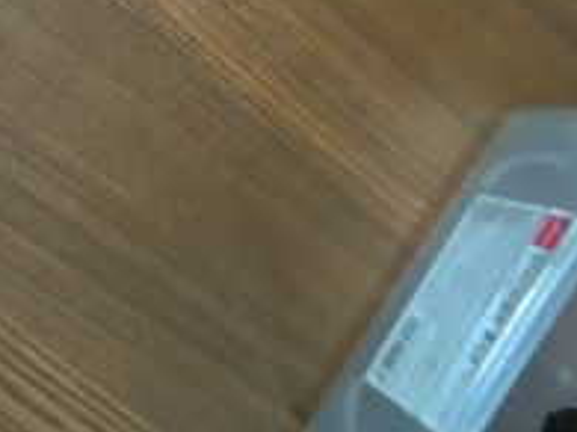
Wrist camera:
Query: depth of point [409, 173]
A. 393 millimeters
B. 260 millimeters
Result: A
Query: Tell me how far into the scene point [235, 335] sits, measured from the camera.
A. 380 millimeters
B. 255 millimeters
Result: A
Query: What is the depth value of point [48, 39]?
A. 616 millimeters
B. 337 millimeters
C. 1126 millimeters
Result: B
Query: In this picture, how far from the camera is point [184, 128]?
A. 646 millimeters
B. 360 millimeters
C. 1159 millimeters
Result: B
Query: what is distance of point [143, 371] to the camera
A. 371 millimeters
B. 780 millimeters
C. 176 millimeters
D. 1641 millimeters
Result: A
